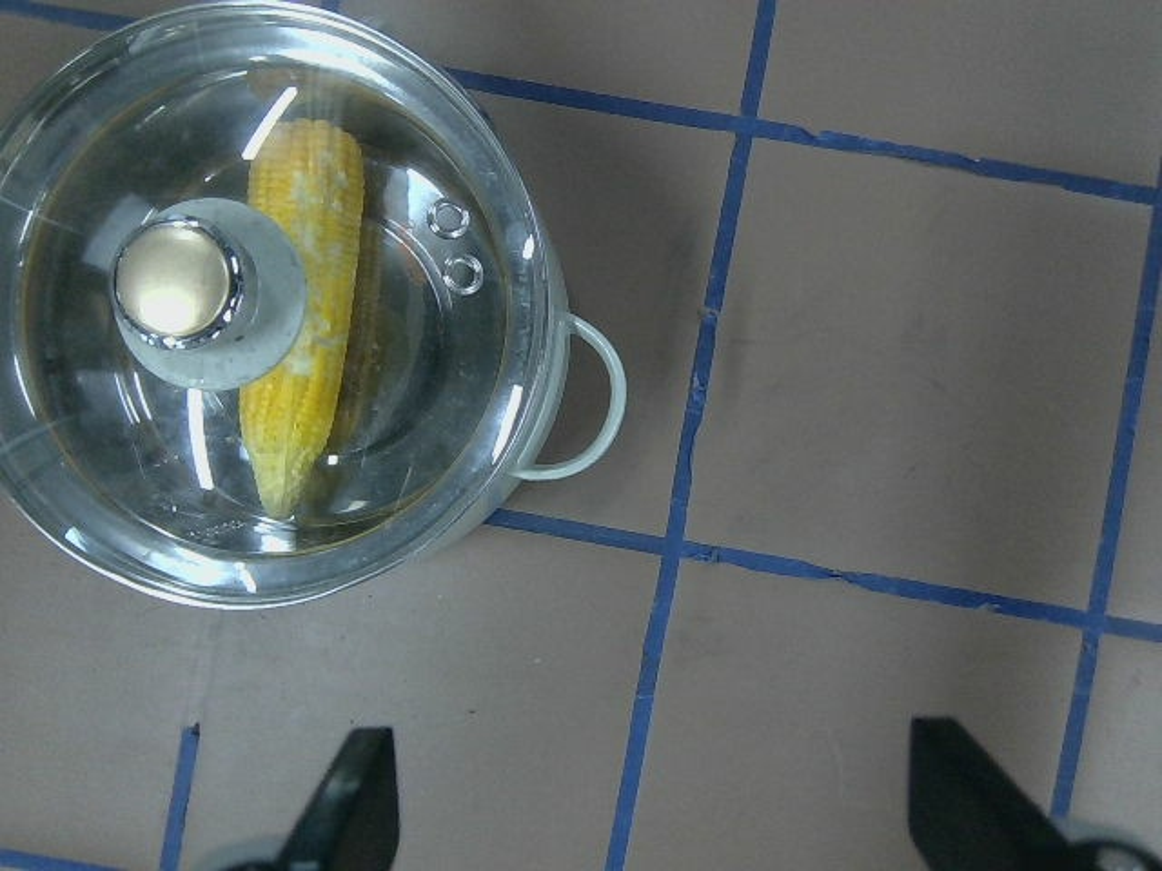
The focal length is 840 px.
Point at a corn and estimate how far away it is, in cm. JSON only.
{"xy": [309, 164], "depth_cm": 37.7}
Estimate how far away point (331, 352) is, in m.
0.389
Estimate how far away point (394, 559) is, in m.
0.329
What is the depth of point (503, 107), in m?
0.470
